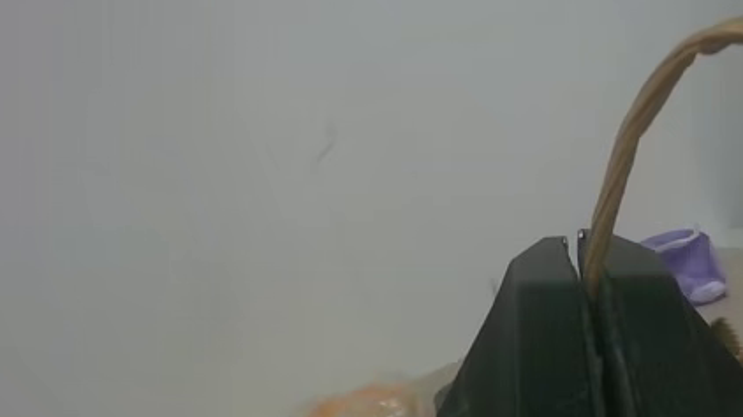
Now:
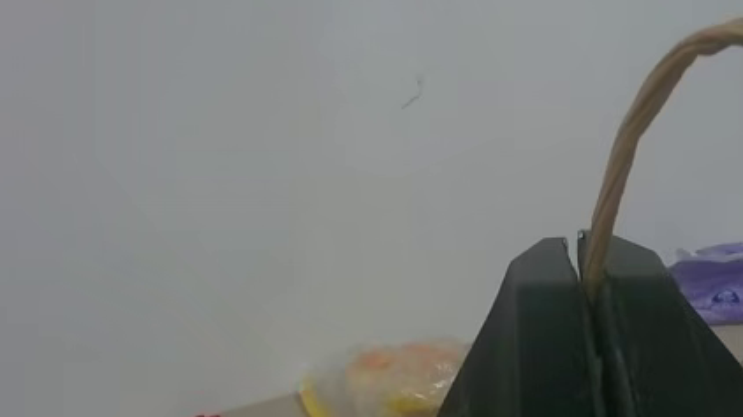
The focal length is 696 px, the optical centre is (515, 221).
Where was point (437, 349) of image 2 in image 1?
[384, 388]
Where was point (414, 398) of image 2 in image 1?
out of view
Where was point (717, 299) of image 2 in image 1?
hidden
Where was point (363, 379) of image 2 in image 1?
out of view
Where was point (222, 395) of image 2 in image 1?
out of view
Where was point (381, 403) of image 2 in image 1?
out of view
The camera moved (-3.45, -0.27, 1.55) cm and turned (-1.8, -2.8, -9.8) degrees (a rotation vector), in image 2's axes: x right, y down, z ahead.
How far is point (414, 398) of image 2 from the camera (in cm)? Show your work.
Match in image 1: out of view, so can't triangulate
Estimated depth ≈ 47.2 cm
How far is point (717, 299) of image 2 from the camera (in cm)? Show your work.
Match in image 1: hidden, so can't triangulate
Estimated depth ≈ 69.0 cm
